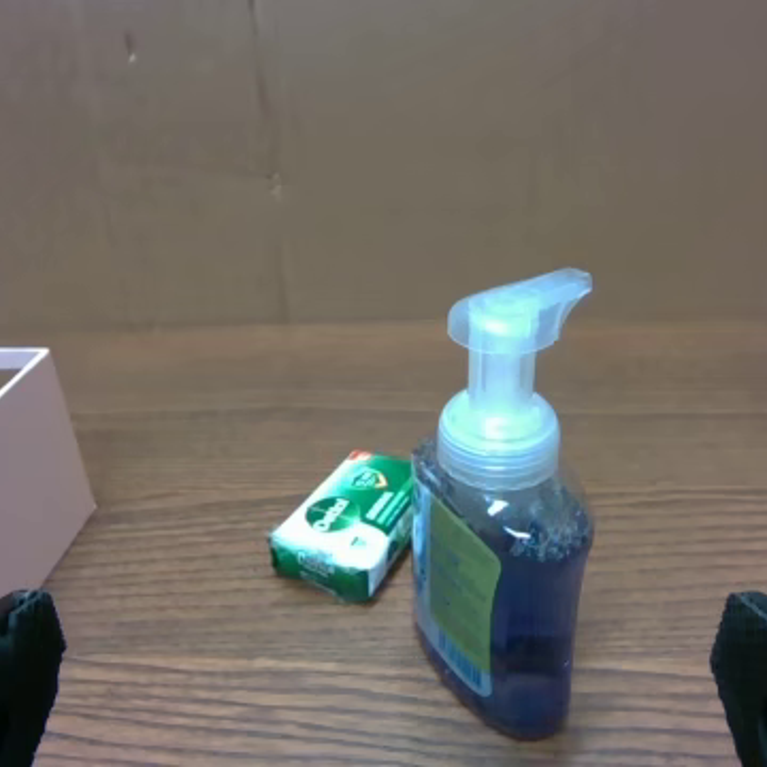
side-to-side offset of the white cap at (499,422) from fingertips
In metres, please. Round it. Tell me briefly. -> Best guess: 0.04 meters right.
closest to fingertips? the bottle at (499,523) / the green packet at (344,535)
Answer in a sentence. -> My pick is the bottle.
what's the forward distance to the white cap at (499,422) from the fingertips along the tool axis
In metres, please. Round it. Tell me briefly. -> Still 0.13 meters.
